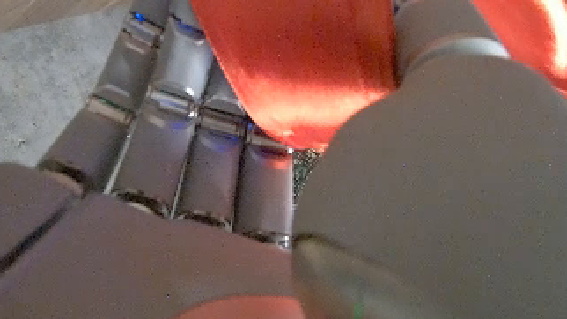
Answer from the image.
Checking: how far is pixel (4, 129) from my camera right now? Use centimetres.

49.5 cm

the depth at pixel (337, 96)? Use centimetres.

9.2 cm

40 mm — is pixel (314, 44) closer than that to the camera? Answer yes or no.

no

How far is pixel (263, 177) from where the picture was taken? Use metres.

0.114 m

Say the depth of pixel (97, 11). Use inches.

24.8 in

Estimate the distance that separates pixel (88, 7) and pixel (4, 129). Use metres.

0.212 m

